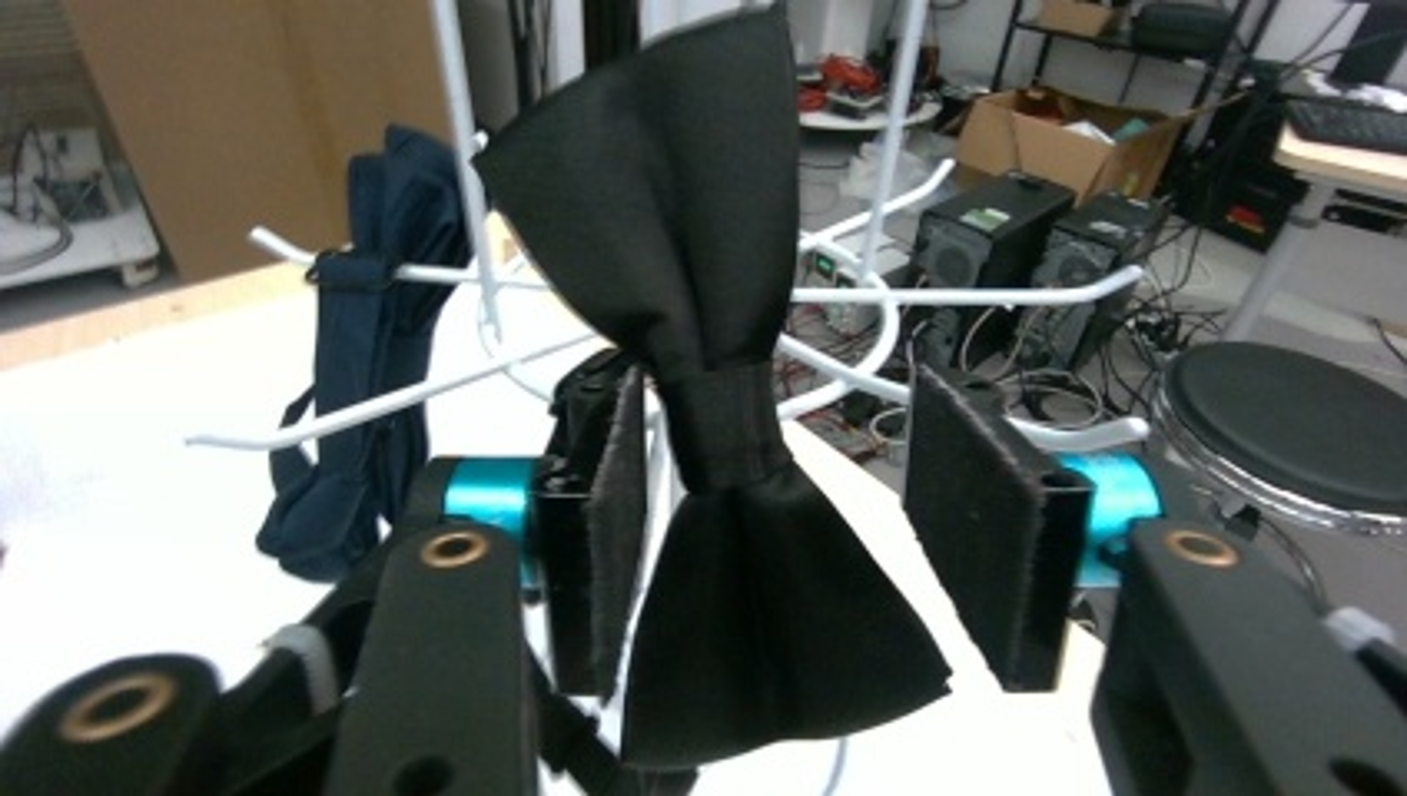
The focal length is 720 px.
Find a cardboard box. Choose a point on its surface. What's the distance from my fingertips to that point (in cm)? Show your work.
Where the fingertips would meet: at (760, 452), depth ~ 11.2 cm
Cardboard box: at (1013, 137), depth ~ 232.8 cm
Ahead = object depth - fingertip depth = 232.8 - 11.2 = 221.6 cm
Right of the fingertips ~ 100.2 cm
Down from the fingertips ~ -86.0 cm
Distance = sqrt(ahead**2 + right**2 + down**2) = sqrt(221.6**2 + 100.2**2 + (-86.0)**2) = 258.0 cm
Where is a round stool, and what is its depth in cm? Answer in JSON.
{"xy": [1285, 426], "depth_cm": 85.1}
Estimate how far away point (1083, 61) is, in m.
2.75
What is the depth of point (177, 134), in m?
1.65
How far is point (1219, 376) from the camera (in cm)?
93.0
